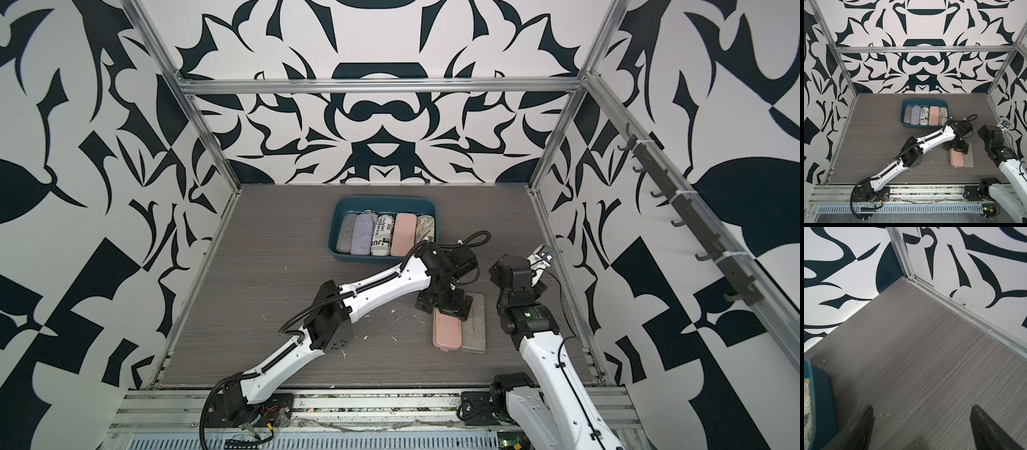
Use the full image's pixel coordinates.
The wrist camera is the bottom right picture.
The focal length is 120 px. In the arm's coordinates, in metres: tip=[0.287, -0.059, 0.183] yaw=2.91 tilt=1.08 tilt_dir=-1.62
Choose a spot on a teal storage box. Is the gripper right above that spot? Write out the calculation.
Teal storage box: at (820, 381)
Spot straight below the gripper: (954, 421)
Offset right in the image ≈ -0.313 m
Offset up in the image ≈ 0.077 m
Image right, in the arm's axes = (cos(yaw), sin(yaw)) = (cos(2.91), sin(2.91)) = (-0.973, 0.230)
Image up, in the arm's axes = (-sin(yaw), cos(yaw)) = (-0.230, -0.973)
Move = offset right × image right + offset up × image up = -0.313 × (-0.973, 0.230) + 0.077 × (-0.230, -0.973) = (0.287, -0.147) m
Goal = tip + move = (0.287, -0.059) + (0.287, -0.147) = (0.574, -0.206) m
Length of the move = √(0.287² + (-0.147)²) = 0.322 m
Lined up (within 0.02 m)? 0.322 ≥ 0.02, so no
